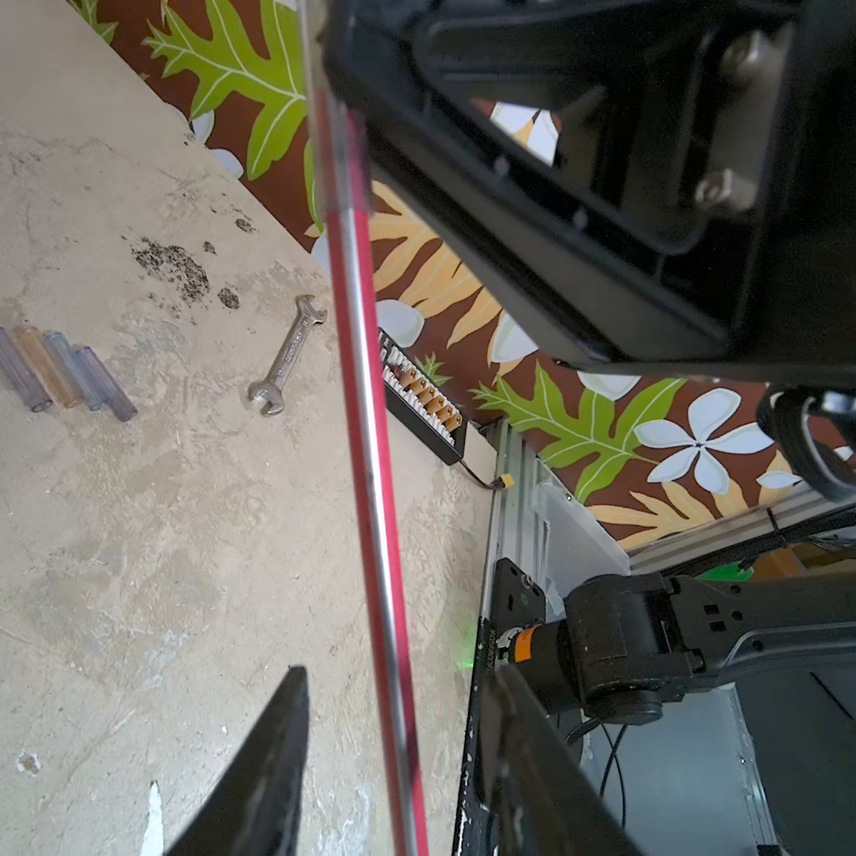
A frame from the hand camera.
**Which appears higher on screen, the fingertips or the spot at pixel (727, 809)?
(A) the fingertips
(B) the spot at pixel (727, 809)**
(A)

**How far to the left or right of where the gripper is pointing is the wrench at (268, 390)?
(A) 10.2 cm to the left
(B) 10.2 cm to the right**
(A)

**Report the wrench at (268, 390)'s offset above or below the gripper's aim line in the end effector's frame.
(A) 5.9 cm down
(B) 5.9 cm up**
(A)

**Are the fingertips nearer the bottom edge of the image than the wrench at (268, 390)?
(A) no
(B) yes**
(B)

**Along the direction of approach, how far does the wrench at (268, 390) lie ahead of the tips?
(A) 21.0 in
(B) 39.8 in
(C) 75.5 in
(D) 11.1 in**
(D)

